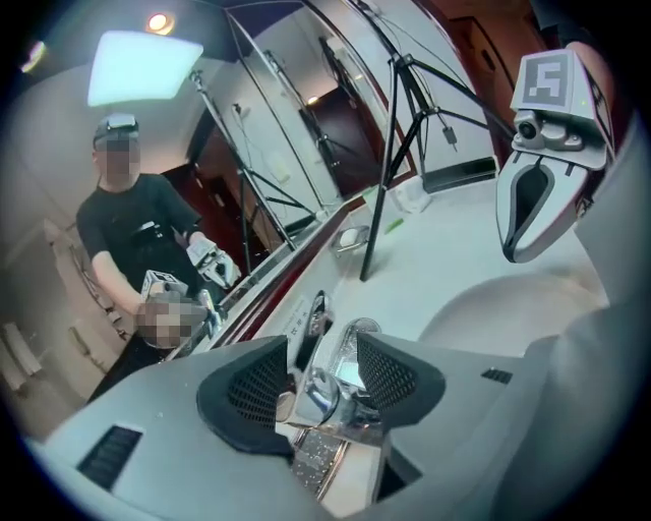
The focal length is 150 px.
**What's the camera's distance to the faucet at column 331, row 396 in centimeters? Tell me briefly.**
Maybe 9.8 cm.

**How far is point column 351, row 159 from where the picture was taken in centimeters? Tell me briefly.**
64.8 cm.

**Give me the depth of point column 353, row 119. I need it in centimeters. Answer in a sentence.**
It's about 56.3 cm away.

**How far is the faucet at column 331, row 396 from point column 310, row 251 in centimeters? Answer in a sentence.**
They're about 23.1 cm apart.

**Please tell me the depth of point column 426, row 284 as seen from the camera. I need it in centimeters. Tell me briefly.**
24.0 cm.

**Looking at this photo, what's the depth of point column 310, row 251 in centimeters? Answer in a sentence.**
I'd say 29.1 cm.

